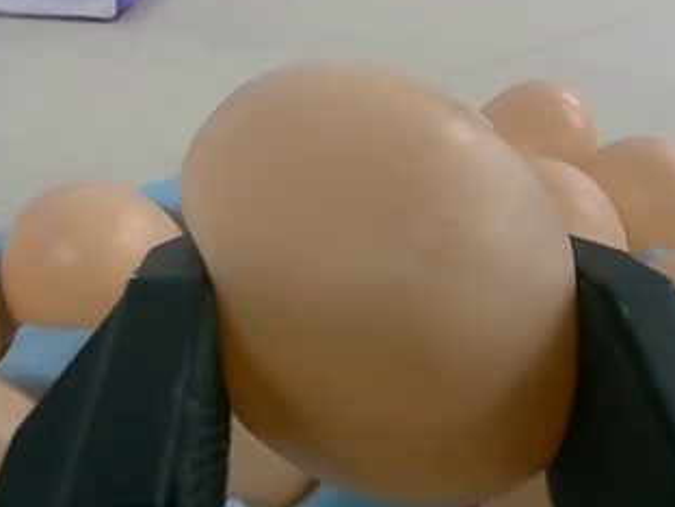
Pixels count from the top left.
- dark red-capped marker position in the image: Can't see any dark red-capped marker
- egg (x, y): (386, 282)
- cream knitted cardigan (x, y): Not in view
